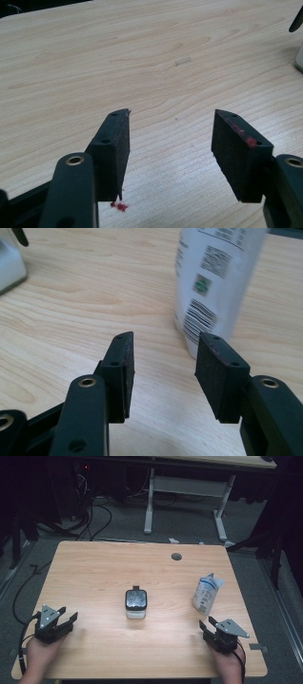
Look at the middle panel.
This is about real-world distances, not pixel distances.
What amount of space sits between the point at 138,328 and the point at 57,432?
151 mm

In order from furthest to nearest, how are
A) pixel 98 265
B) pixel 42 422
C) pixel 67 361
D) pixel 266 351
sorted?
1. pixel 98 265
2. pixel 266 351
3. pixel 67 361
4. pixel 42 422

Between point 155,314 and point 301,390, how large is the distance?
140 mm

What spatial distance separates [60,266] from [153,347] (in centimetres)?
18.4

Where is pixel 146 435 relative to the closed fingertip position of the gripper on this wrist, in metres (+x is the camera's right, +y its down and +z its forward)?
(-0.011, 0.052, 0.016)

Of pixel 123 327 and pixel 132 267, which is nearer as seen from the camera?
pixel 123 327

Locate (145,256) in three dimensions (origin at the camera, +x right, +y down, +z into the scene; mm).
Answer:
(-9, -126, 305)

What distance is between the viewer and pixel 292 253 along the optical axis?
0.348 meters

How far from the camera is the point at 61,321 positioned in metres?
0.197

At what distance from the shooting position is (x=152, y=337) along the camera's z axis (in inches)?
7.44

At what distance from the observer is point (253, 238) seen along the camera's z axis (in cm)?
10.8

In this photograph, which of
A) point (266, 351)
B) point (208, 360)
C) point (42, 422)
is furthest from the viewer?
point (266, 351)

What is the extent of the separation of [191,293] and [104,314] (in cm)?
9.6

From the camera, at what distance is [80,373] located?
15.7 cm

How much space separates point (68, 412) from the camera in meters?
0.057

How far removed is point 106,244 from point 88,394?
321 mm

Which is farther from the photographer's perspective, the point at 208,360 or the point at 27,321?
the point at 27,321

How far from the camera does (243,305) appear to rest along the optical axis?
23.5cm

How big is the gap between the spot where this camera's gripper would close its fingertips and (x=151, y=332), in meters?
0.083

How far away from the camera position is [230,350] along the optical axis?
0.277ft

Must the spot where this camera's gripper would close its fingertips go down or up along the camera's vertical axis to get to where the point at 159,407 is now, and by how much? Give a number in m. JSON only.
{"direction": "down", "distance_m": 0.038}

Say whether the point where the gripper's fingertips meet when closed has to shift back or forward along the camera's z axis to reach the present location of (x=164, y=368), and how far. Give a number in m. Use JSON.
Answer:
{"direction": "forward", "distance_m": 0.053}

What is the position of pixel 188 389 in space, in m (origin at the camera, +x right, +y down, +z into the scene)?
(0.028, 0.035, 0.154)

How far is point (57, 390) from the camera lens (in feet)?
0.479

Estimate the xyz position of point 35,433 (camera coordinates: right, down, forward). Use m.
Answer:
(-0.035, 0.028, 0.062)

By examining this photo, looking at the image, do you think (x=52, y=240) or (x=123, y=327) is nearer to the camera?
(x=123, y=327)

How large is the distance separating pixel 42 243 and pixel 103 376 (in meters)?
0.334
